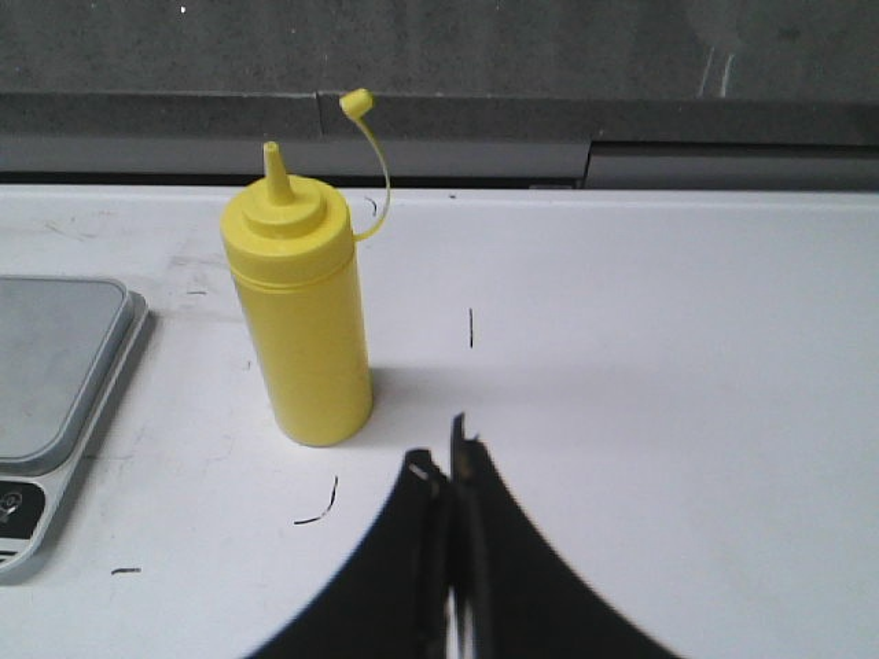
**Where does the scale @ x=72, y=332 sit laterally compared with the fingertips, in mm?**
left 238mm

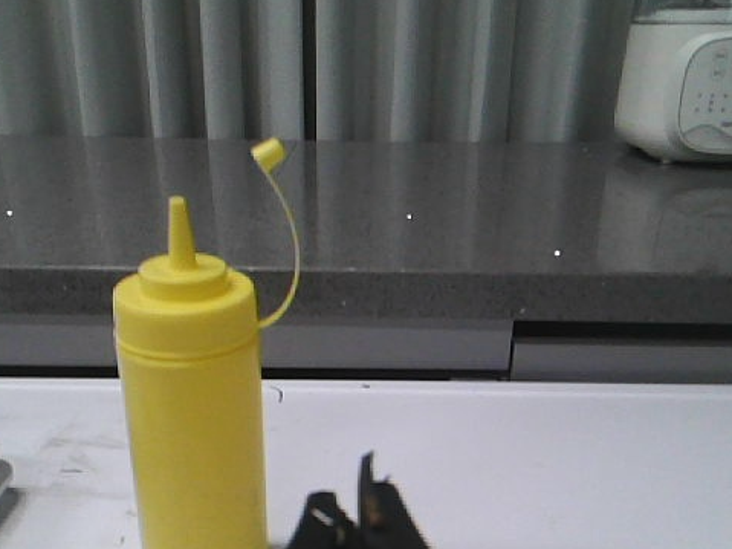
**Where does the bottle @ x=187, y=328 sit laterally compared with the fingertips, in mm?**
left 67mm

